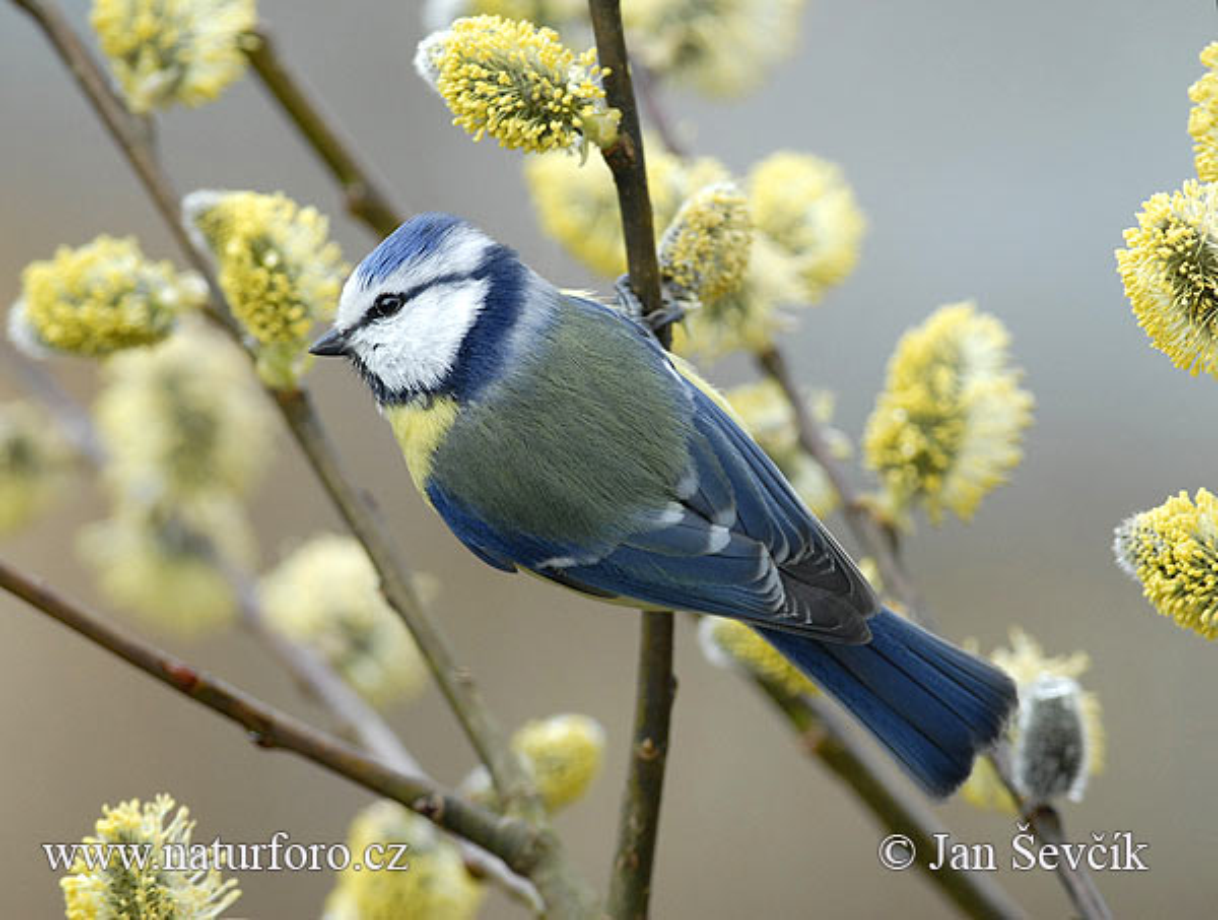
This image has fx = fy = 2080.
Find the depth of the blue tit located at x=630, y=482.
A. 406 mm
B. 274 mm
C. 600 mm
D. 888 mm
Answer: B. 274 mm
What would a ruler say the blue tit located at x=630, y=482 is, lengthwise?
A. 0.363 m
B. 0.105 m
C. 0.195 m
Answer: B. 0.105 m
